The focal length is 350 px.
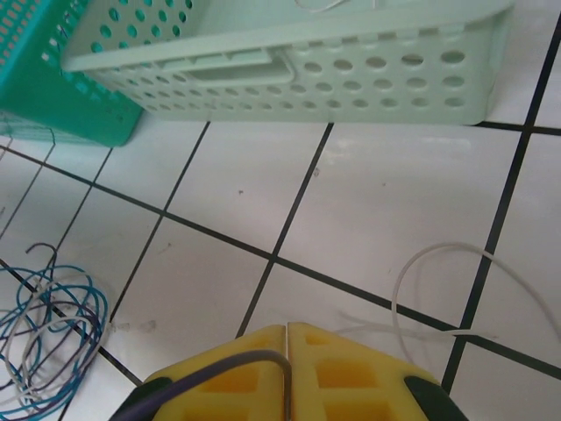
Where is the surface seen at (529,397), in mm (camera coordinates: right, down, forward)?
(93, 68, 128)

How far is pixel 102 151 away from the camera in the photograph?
0.31 meters

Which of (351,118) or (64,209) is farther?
(64,209)

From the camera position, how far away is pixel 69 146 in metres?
0.34

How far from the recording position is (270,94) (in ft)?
0.64

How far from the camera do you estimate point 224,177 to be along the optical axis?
9.25 inches

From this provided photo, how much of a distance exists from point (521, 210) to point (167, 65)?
185 millimetres

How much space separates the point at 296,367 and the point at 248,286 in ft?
0.43

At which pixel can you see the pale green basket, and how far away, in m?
(289, 53), 0.151 m

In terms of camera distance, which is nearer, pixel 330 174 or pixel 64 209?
pixel 330 174

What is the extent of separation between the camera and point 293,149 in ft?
0.71

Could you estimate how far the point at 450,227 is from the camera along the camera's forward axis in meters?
0.16

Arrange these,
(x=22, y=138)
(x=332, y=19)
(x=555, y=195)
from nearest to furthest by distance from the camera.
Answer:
1. (x=332, y=19)
2. (x=555, y=195)
3. (x=22, y=138)

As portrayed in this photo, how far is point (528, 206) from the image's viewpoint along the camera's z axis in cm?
14.9

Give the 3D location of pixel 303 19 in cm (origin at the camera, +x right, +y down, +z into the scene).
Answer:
(1.7, -14.3, 25.3)

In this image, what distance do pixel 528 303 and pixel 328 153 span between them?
4.77 inches

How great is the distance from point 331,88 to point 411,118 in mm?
46

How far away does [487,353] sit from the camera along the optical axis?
13.8cm
